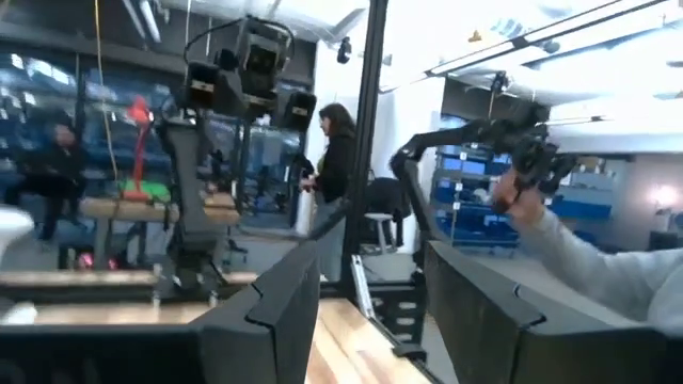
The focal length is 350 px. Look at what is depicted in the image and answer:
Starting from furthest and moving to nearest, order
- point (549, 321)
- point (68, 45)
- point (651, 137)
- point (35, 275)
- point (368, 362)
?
point (651, 137) > point (68, 45) > point (35, 275) > point (368, 362) > point (549, 321)

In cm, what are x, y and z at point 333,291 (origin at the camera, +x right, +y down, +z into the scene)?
(-2.4, 23.0, 82.5)

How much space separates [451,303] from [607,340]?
0.147 ft

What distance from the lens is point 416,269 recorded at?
3.075ft

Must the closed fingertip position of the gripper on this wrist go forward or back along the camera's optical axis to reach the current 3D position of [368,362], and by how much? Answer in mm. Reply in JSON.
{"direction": "forward", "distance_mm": 449}

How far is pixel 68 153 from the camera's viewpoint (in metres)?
3.530

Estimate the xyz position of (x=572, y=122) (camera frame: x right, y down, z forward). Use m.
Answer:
(3.047, -0.974, 4.562)

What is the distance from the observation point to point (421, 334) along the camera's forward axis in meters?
0.903

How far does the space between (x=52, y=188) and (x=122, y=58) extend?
5.193ft

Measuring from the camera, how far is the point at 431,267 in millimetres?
100

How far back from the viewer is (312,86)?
14.929 feet

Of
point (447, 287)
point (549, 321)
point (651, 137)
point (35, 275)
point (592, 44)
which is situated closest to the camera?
point (549, 321)

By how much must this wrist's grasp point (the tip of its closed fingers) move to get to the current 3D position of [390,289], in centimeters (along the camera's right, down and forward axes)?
(10.6, 21.8, 75.8)

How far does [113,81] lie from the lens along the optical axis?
3776 mm

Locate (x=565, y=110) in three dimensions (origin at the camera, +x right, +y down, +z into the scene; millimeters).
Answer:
(2959, -1135, 4581)

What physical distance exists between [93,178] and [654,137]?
6300mm

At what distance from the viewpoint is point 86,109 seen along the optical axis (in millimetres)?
3654

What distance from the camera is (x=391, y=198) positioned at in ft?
9.406

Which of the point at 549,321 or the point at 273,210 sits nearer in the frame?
the point at 549,321

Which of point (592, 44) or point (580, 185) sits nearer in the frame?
point (592, 44)

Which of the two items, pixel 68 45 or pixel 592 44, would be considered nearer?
pixel 592 44

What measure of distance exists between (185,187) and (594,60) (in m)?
4.573

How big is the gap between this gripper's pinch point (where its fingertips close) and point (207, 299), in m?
0.689

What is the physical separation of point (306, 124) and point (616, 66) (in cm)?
459.0

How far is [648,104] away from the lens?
13.269 feet

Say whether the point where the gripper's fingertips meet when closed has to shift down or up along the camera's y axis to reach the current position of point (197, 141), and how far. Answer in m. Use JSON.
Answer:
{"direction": "up", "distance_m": 0.139}

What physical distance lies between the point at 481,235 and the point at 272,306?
16.362ft
